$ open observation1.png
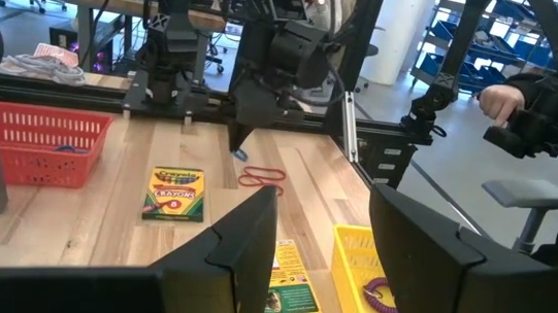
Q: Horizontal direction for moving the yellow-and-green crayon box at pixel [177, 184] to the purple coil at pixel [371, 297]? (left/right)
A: right
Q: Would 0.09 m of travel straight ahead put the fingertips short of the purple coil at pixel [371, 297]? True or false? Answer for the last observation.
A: True
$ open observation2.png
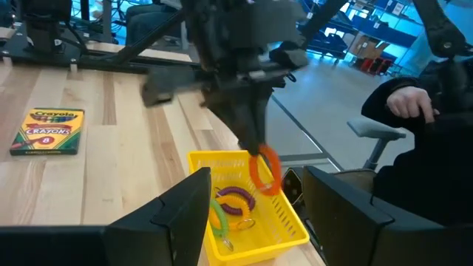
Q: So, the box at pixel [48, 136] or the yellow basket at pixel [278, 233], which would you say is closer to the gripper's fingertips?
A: yellow basket
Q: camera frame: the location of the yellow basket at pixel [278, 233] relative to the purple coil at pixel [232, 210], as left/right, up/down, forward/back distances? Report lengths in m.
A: 0.059 to the right, 0.023 down, 0.017 back
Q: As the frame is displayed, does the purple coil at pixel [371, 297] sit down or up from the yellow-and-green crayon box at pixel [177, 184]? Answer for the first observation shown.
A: down
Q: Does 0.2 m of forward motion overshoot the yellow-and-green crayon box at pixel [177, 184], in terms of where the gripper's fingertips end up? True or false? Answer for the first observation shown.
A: False
